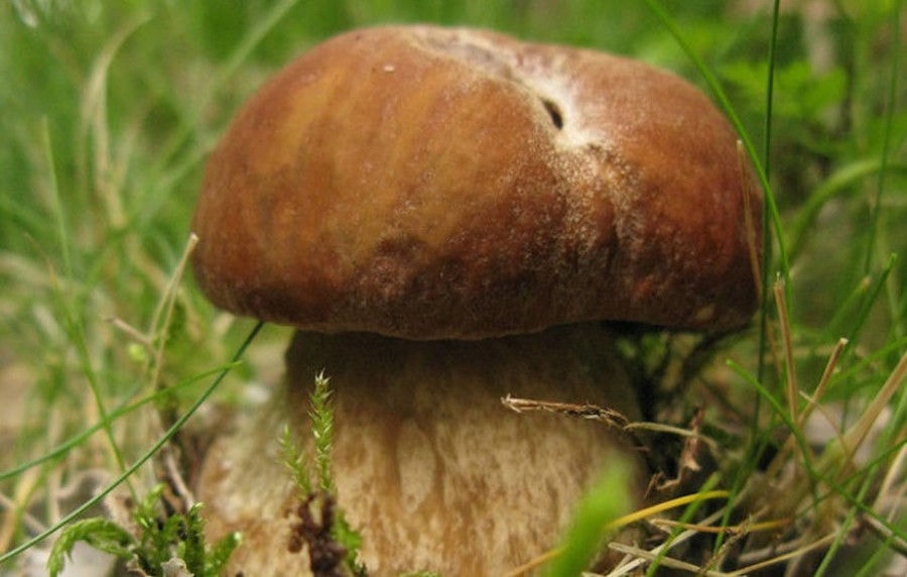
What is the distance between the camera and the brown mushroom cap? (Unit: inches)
7.5 inches
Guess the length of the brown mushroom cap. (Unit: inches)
3.6 inches
